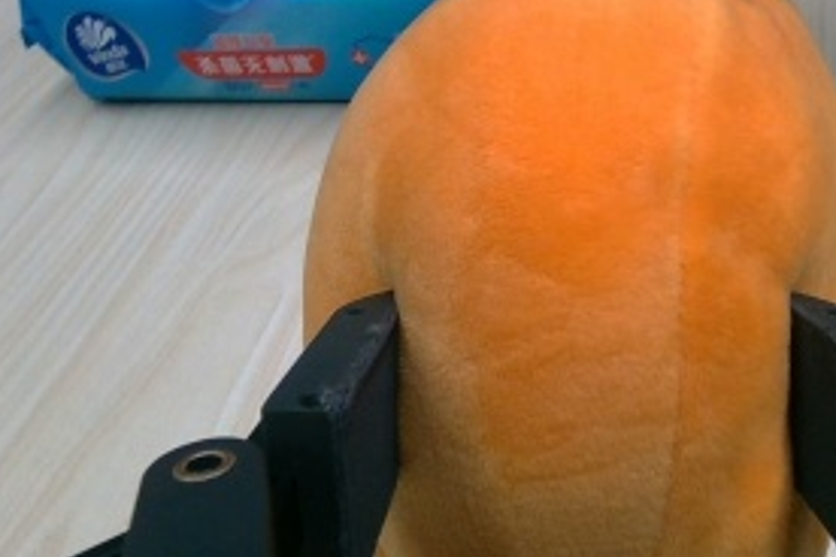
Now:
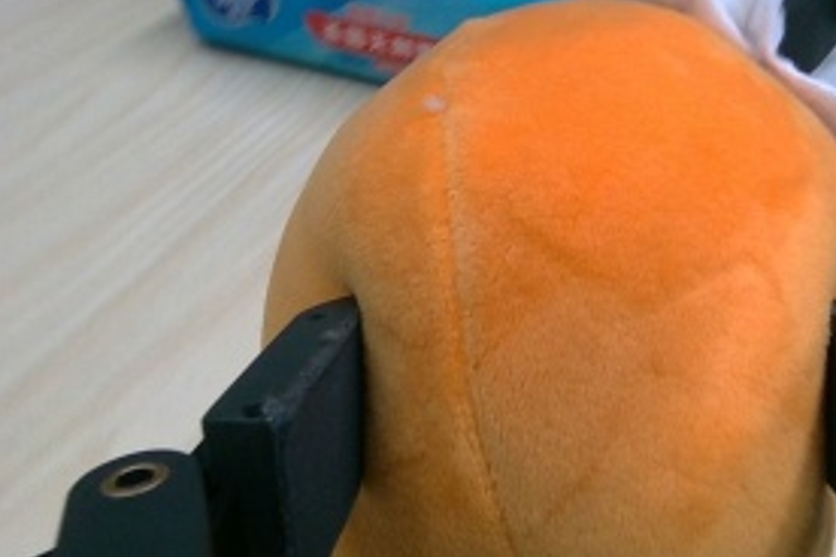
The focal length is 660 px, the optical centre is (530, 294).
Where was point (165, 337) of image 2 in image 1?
[105, 412]
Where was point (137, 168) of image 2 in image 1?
[57, 249]
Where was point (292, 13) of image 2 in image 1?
[164, 57]
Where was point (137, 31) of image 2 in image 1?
[36, 105]
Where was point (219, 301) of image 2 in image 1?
[149, 365]
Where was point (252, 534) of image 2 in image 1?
on the gripper
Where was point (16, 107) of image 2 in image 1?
out of view
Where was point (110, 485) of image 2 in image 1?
on the gripper
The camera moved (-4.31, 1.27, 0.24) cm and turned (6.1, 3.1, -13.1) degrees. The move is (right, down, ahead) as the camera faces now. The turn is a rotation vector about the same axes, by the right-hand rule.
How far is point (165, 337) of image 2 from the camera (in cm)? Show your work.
In image 1: (105, 412)
Lens distortion: small
With the camera's turn undone = (105, 412) rotated by (-6.1, -3.1, 13.1) degrees = (20, 381)
Parallax in x = 20 - 165 = -145 px
Pixels from centre = 20 - 530 = -510 px
Depth = (focal length * move right - pixels from centre * move ahead) / parallax = (660 * (-4.31) - (-510) * 0.24) / (-145) = (-2844.6 - (-122.4)) / (-145) = -2722.2 / (-145) = 18.8 cm
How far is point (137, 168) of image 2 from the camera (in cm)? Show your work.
In image 1: (57, 249)
Lens distortion: small
With the camera's turn undone = (57, 249) rotated by (-6.1, -3.1, 13.1) degrees = (22, 205)
Parallax in x = 22 - 137 = -115 px
Pixels from centre = 22 - 530 = -508 px
Depth = (focal length * move right - pixels from centre * move ahead) / parallax = (660 * (-4.31) - (-508) * 0.24) / (-115) = (-2844.6 - (-121.92)) / (-115) = -2722.68 / (-115) = 23.7 cm
